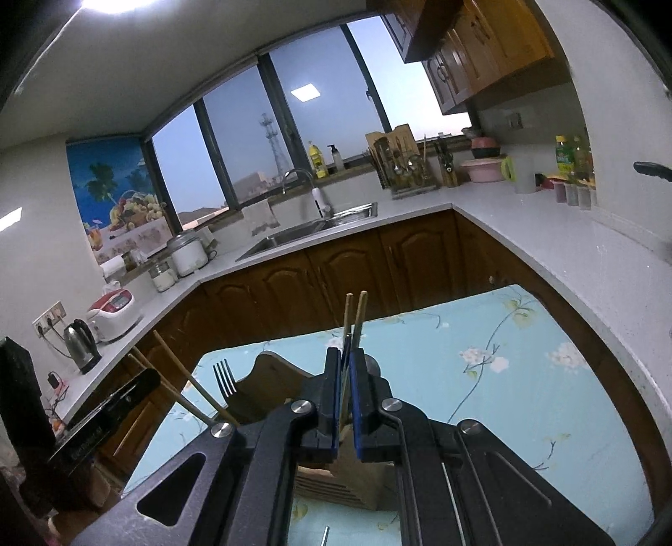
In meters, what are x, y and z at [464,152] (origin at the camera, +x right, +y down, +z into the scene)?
(0.763, -0.842, 1.319)

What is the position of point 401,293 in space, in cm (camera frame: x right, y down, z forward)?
(30.0, 2.8, 127.0)

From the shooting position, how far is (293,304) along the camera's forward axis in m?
1.38

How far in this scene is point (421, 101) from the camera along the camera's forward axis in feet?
4.53

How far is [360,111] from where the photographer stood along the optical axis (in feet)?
4.94

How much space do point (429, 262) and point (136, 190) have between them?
2328 millimetres

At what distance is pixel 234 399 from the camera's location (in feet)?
0.78

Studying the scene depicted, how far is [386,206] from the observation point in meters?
1.35

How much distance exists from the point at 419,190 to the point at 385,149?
1.009 ft

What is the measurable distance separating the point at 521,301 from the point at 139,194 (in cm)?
254.8

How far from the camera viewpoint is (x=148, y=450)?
0.34 m

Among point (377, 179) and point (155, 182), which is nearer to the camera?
point (377, 179)

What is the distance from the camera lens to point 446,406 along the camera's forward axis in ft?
0.97

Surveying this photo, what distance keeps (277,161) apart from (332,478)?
6.459ft

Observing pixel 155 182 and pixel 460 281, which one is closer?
pixel 460 281

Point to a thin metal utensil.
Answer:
[345, 378]

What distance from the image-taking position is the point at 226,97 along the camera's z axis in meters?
1.51

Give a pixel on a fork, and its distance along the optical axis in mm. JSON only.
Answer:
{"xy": [225, 380], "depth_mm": 249}

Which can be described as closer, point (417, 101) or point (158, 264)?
point (417, 101)
